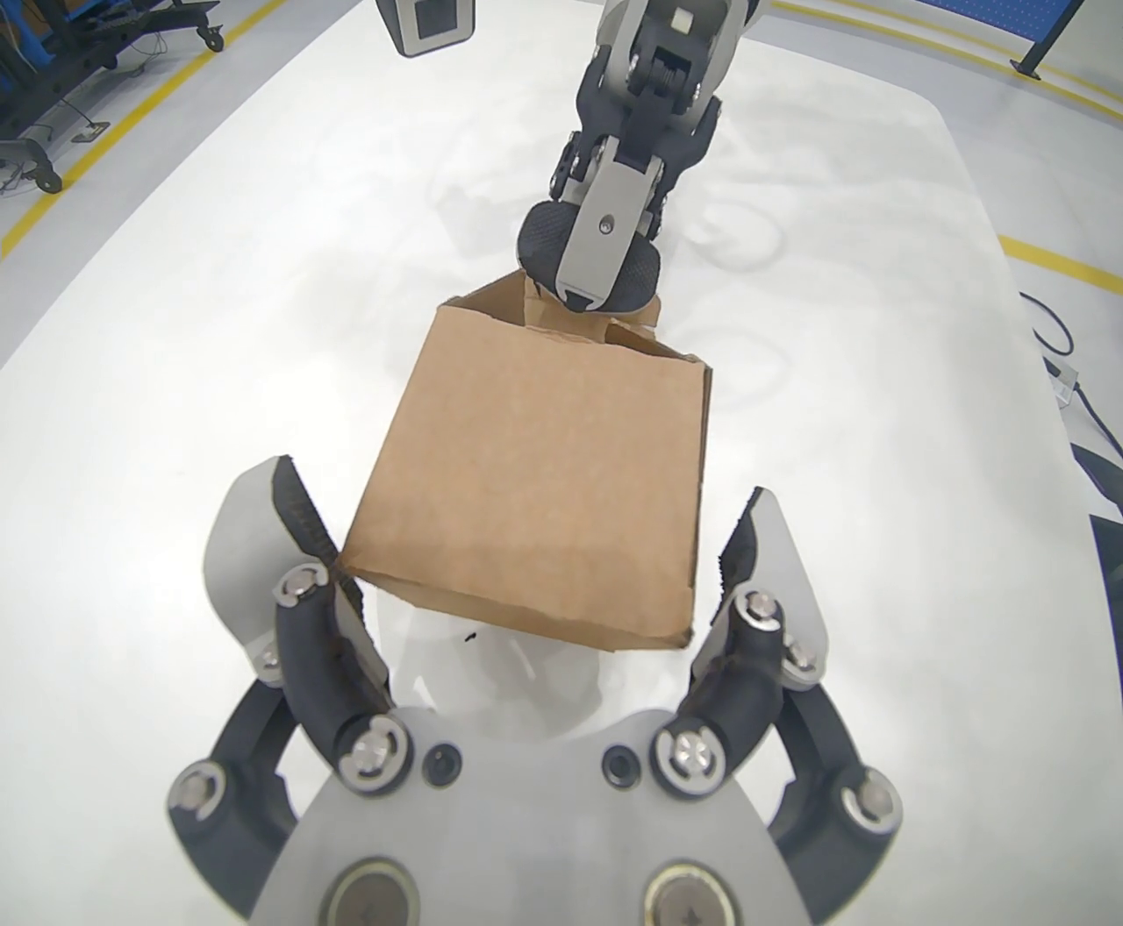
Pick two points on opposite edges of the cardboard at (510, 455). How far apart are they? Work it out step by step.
Physical span ≈ 8.0 cm
Edges: (396, 411), (697, 528)
Span in pixels = √((697 − 396)² + (528 − 411)²) = 323 px
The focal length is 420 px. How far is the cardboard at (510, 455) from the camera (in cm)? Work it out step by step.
Depth = focal length × physical span ÷ span in pixels = 420 × 8.0 ÷ 323 = 10.4 cm
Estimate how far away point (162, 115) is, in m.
1.385
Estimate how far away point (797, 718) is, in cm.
7.4
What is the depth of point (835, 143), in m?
0.326
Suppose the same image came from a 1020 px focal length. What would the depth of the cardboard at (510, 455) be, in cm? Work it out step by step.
Depth = focal length × physical span ÷ span in pixels = 1020 × 8.0 ÷ 323 = 25.3 cm
